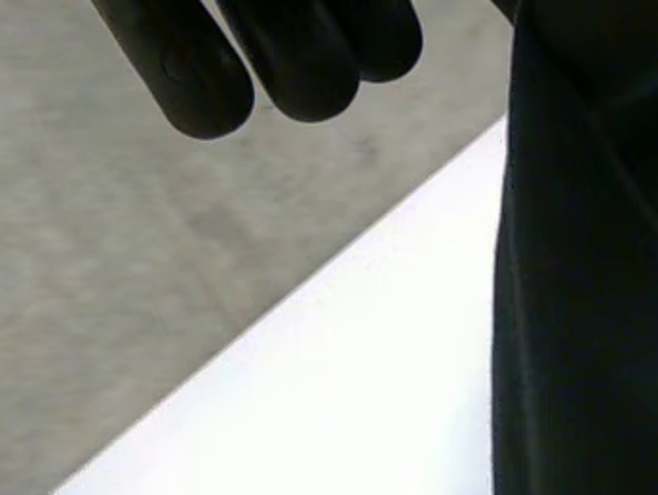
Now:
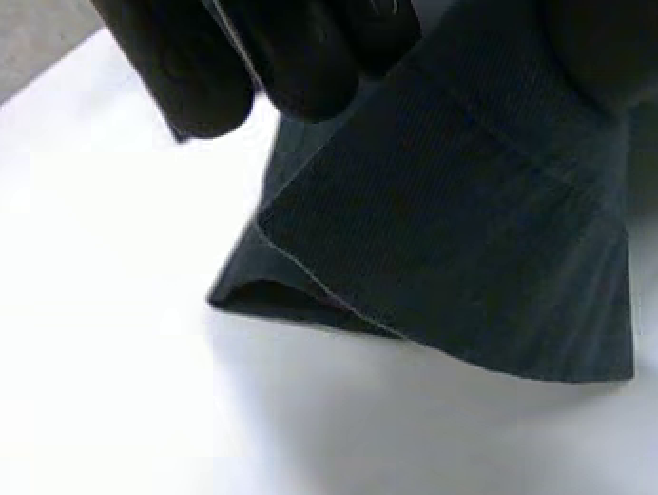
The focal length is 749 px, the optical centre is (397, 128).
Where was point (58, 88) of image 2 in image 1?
[157, 444]
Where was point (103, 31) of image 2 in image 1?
[196, 379]
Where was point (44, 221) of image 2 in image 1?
out of view
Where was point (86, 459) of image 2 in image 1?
out of view
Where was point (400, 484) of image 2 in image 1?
out of view
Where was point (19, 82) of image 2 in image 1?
[116, 428]
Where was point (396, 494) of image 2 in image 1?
out of view
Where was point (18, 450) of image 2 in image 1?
out of view
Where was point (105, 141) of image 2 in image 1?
out of view
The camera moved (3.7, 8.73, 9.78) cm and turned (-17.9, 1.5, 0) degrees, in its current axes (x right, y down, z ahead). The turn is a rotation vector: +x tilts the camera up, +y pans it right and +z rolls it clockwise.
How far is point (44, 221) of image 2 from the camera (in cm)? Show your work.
Same point in image 1: out of view, so can't triangulate
Depth ≈ 38.9 cm
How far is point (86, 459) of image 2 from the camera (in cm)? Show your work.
Same point in image 1: out of view, so can't triangulate
Depth ≈ 25.8 cm
